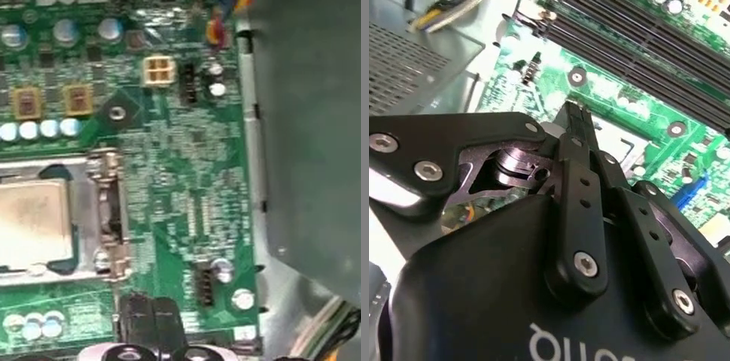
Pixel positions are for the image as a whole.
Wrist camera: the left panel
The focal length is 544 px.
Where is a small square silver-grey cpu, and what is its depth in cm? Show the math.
Location: (19, 223)
Edges: (20, 182), (27, 270)
Size in the image = √((27 - 20)² + (270 - 182)²) = 88 px
Physical size ≈ 3.3 cm
Depth = focal length · physical size / size in the image = 544 · 3.3 / 88 = 20.4 cm
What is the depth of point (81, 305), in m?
0.21
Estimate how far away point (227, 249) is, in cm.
21.3
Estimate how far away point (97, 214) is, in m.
0.20
